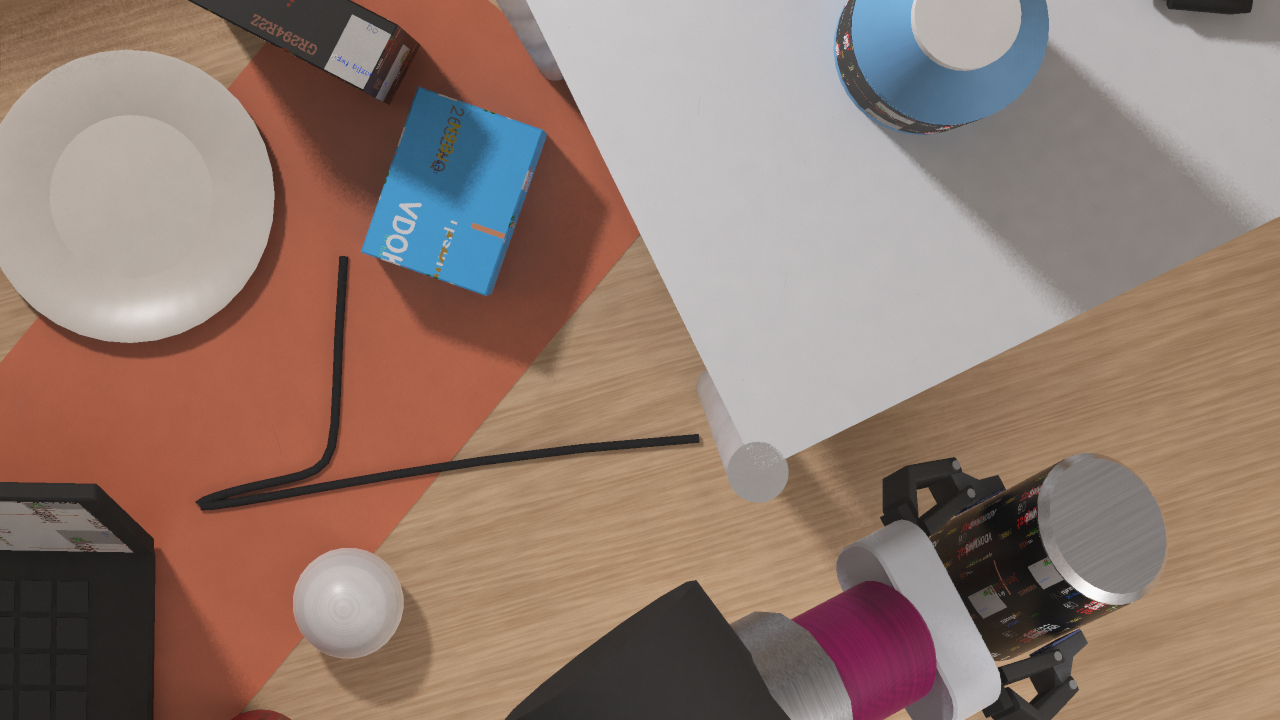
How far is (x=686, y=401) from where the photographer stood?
1.84 meters

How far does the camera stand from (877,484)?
1845 mm

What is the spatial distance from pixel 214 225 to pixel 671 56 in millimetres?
715

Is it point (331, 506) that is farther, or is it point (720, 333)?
point (331, 506)

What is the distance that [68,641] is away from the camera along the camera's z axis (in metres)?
1.83

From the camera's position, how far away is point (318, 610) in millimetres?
1793

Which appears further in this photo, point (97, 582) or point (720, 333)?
point (97, 582)

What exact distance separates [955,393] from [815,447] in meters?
0.08

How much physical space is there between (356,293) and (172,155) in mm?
119

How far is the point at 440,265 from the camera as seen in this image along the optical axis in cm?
176.8

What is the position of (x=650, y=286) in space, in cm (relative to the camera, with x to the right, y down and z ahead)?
(0.5, -3.8, 184.2)

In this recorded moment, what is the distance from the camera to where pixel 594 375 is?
6.048 ft

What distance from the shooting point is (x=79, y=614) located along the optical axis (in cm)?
183.5

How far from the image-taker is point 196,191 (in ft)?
6.02

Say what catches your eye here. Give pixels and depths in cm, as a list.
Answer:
- ball (348, 603): 179.0 cm
- plate (131, 196): 183.6 cm

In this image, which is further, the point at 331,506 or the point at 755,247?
the point at 331,506

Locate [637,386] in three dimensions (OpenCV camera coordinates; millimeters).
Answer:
(-1, 14, 1844)

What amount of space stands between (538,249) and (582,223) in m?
0.03
